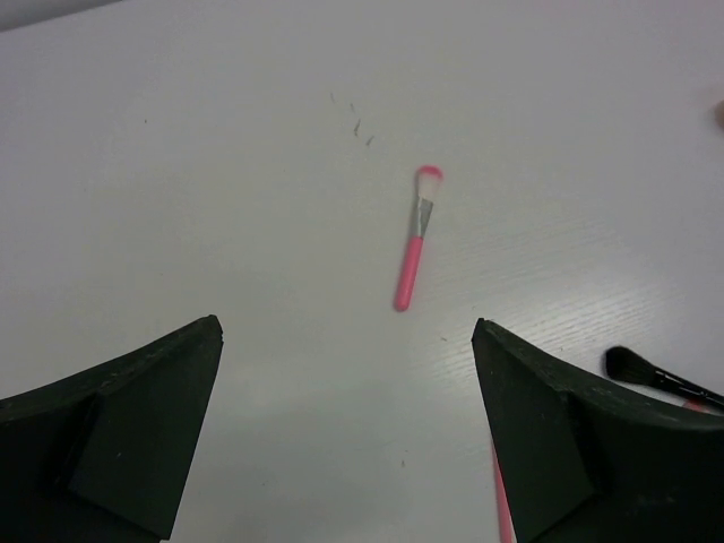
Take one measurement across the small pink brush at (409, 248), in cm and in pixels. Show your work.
Real size ≈ 12.3 cm
Endpoints: (394, 307), (431, 167)
Apparent size = √((431 − 394)² + (307 − 167)²) = 145 px
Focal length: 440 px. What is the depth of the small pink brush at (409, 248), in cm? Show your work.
Depth = focal length × real size / apparent size = 440 × 12.3 / 145 = 37.3 cm
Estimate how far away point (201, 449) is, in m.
0.320
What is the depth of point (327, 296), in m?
0.347
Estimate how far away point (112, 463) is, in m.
0.087
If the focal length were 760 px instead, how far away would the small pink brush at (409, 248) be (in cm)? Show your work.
Depth = focal length × real size / apparent size = 760 × 12.3 / 145 = 64.5 cm
